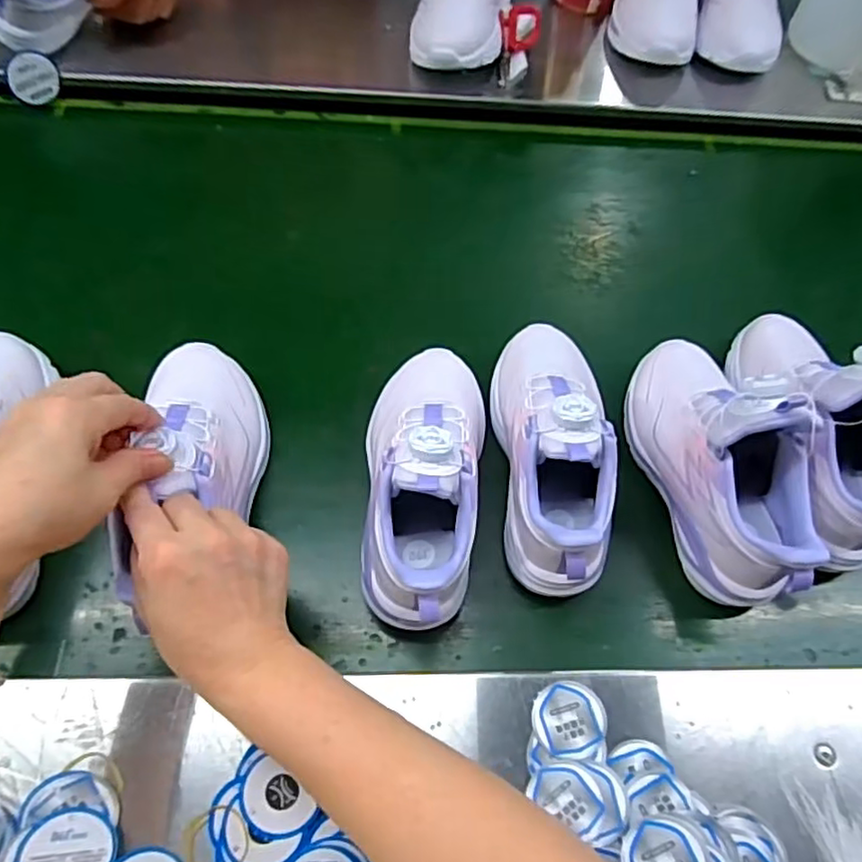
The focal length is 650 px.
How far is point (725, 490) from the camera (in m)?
0.438
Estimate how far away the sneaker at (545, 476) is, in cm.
48.5
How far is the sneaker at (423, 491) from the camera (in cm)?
46.2
